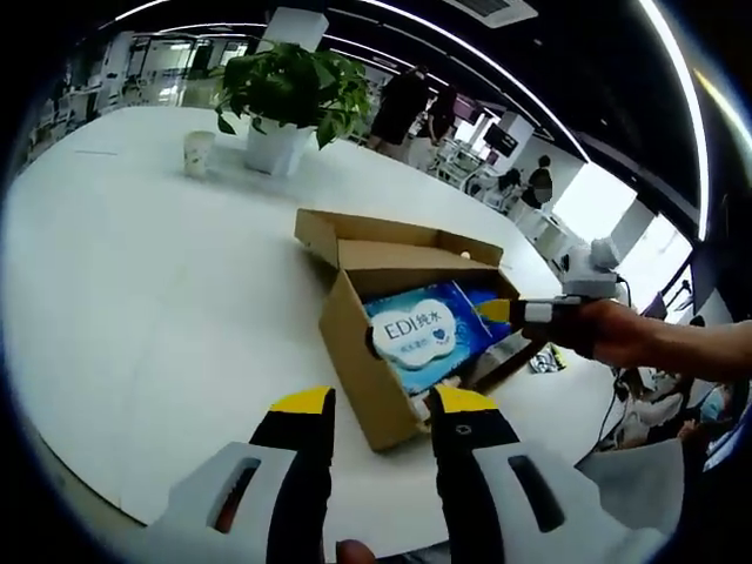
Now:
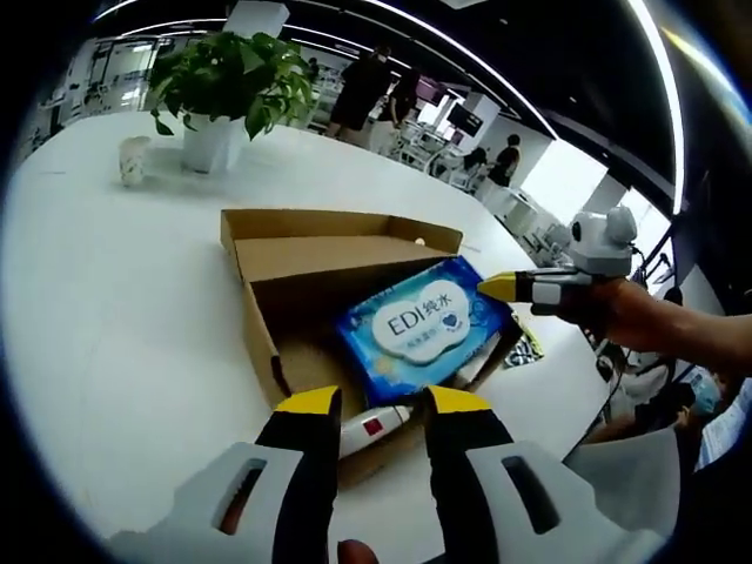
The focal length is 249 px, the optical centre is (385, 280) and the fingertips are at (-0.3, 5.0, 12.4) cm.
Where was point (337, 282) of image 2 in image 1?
[407, 280]
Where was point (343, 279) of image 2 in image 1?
[412, 277]
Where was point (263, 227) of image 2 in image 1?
[343, 228]
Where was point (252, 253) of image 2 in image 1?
[344, 246]
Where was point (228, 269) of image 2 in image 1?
[306, 261]
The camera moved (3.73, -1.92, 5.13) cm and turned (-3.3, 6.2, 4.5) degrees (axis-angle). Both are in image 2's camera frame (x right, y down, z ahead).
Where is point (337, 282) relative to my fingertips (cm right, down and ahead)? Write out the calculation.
Same point in image 1: (407, 280)
Lens distortion: small
With the camera's turn undone = (407, 280) rotated by (3.3, -6.2, -4.5) degrees = (379, 265)
Disparity in x = 379 - 337 = 42 px
Pixels from centre = 379 - 385 = -6 px
Depth = (focal length × move right - pixels from centre × move ahead) / disparity = (249 × 3.73 - (-6) × 5.13) / 42 = (928.77 - (-30.78)) / 42 = 959.55 / 42 = 22.8 cm
Right of the camera = (x - centre x) × depth / focal length = (337 - 385) × 22.8 / 249 = -4.4 cm
Down from the camera = (y - centre y) × depth / focal length = (282 - 280) × 22.8 / 249 = 0.2 cm
Offset = (right, down, depth) - fingertips = (-4.4, 0.2, 22.8) - (-0.3, 5.0, 12.4) = (-4.1, -4.8, 10.4) cm
Would the fingertips close on that exact spot? no
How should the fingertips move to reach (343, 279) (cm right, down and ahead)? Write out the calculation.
Same point in image 1: (412, 277)
Lens distortion: small
With the camera's turn undone = (412, 277) rotated by (3.3, -6.2, -4.5) degrees = (384, 262)
Disparity in x = 384 - 343 = 41 px
Pixels from centre = 384 - 385 = -1 px
Depth = (focal length × move right - pixels from centre × move ahead) / disparity = (249 × 3.73 - (-1) × 5.13) / 41 = (928.77 - (-5.13)) / 41 = 933.9 / 41 = 22.8 cm
Right of the camera = (x - centre x) × depth / focal length = (343 - 385) × 22.8 / 249 = -3.8 cm
Down from the camera = (y - centre y) × depth / focal length = (279 - 280) × 22.8 / 249 = -0.1 cm
Offset = (right, down, depth) - fingertips = (-3.8, -0.1, 22.8) - (-0.3, 5.0, 12.4) = (-3.5, -5.1, 10.4) cm
Would the fingertips close on that exact spot? no
